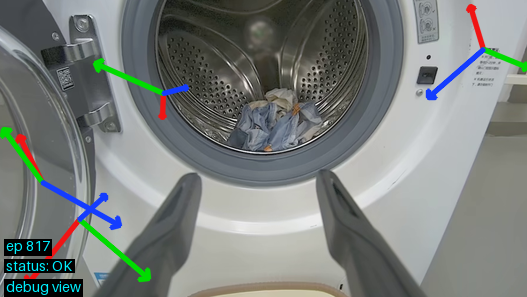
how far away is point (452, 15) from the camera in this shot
11.6 in
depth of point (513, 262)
25.1 in
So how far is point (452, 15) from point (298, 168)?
10.1 in
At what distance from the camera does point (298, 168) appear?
16.0 in
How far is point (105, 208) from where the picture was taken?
15.7 in
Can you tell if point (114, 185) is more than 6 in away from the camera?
yes
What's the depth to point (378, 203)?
16.4 in
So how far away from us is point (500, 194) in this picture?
33.3 in
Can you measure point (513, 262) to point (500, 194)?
11.0 in
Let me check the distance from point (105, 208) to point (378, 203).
15.0 in
